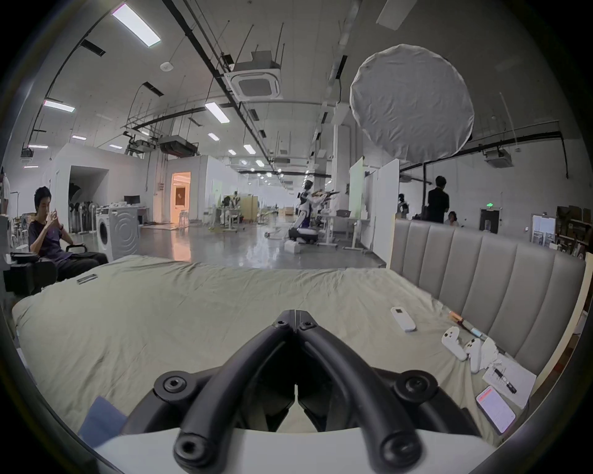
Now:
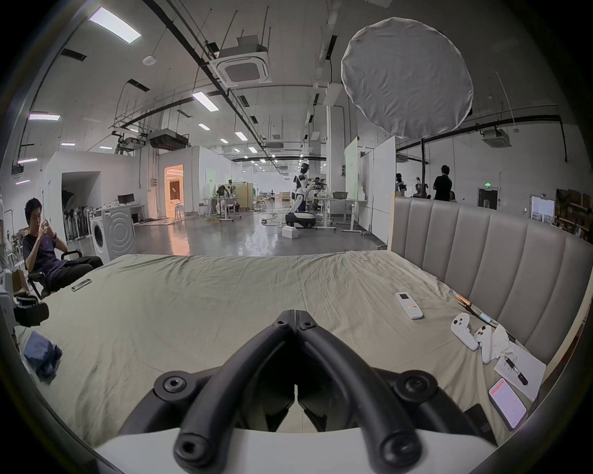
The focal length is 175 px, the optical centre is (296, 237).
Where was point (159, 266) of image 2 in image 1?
[166, 269]
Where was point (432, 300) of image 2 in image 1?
[425, 315]
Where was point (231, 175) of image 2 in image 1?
[237, 186]
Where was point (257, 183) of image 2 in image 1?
[261, 196]
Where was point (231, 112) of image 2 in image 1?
[241, 125]
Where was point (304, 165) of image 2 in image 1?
[308, 182]
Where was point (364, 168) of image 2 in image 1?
[368, 188]
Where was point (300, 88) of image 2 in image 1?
[310, 106]
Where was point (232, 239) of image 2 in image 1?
[234, 249]
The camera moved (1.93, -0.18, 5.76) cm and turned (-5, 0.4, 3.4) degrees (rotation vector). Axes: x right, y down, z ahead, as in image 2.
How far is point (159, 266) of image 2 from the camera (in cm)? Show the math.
Match in image 1: (166, 269)
Lens distortion: too large to triangulate
Depth: about 77.2 cm
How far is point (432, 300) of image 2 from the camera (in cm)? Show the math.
Match in image 1: (425, 315)
Lens distortion: too large to triangulate
Depth: about 49.1 cm
